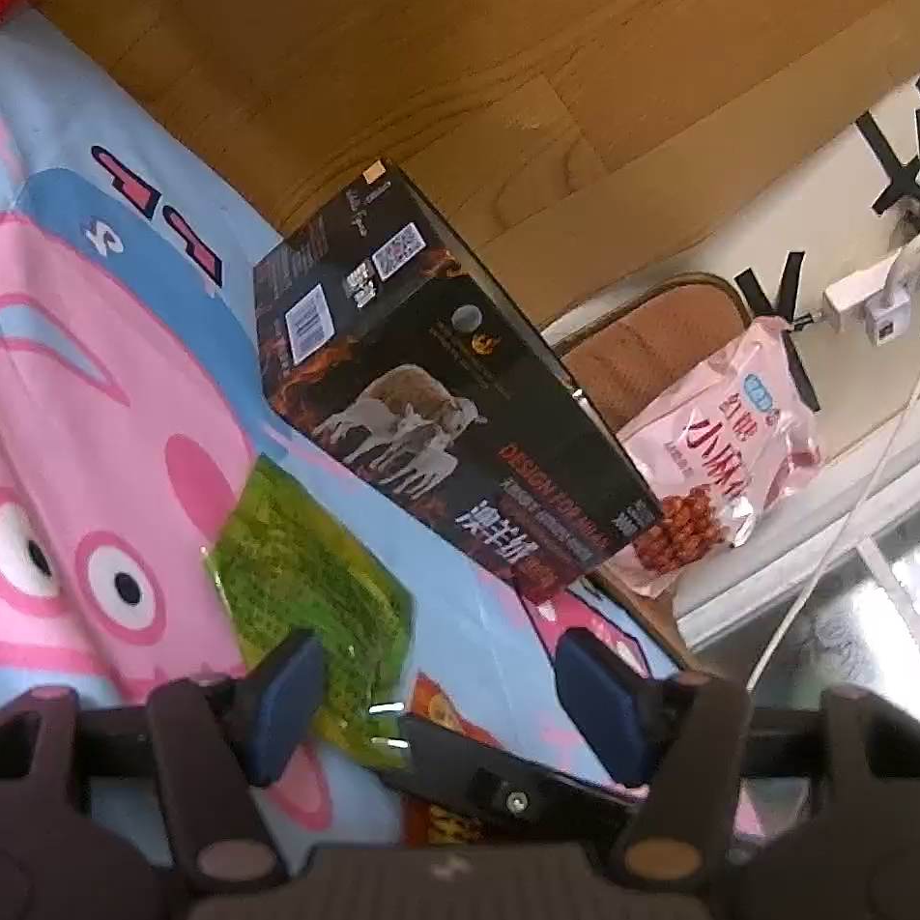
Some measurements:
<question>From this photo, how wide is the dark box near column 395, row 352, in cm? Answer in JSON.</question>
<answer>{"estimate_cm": 8.5}</answer>
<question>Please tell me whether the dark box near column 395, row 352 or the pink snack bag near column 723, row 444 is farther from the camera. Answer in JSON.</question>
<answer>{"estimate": "pink snack bag"}</answer>
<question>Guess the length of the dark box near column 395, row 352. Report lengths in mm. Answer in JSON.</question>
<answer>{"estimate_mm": 211}</answer>
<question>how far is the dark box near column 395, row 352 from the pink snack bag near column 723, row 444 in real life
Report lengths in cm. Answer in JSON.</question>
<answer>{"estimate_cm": 35.9}</answer>
